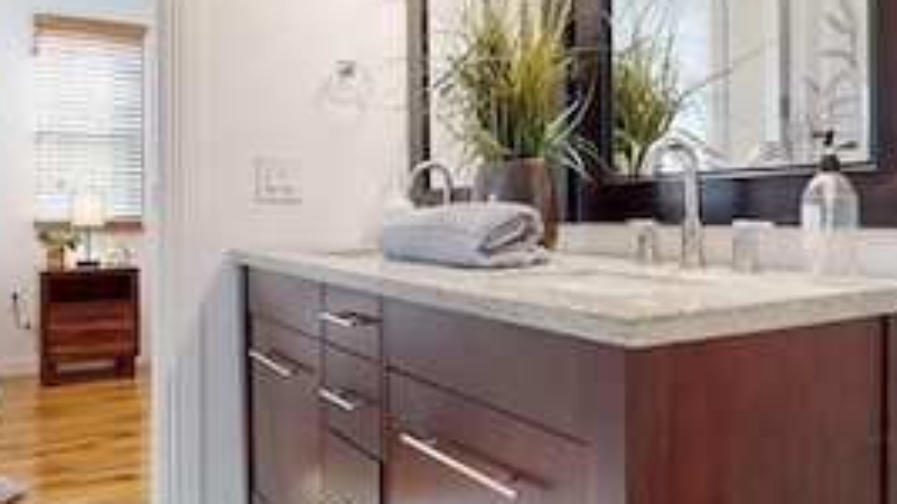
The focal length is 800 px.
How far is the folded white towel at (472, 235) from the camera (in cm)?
136.8
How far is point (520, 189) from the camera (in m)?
1.66
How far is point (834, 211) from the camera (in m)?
1.13
